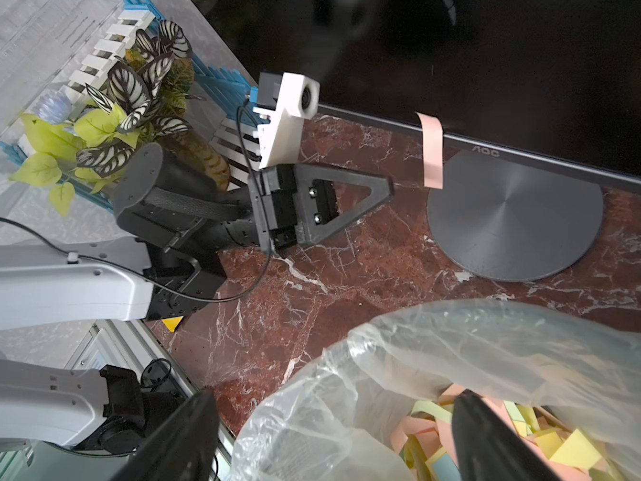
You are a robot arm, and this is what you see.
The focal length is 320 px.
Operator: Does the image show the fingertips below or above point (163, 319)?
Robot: Below.
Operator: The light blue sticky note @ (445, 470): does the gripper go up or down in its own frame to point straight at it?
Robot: Down.
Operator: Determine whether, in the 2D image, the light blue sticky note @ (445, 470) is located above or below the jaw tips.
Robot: Below.
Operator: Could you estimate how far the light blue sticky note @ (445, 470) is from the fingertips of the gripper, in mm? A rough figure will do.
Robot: 261 millimetres.
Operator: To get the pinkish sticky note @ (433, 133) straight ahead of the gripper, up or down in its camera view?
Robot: Up.
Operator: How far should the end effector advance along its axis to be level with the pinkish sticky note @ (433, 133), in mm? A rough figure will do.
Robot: 236 millimetres.
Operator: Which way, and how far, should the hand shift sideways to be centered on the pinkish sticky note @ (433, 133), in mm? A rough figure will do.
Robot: 91 millimetres to the right.
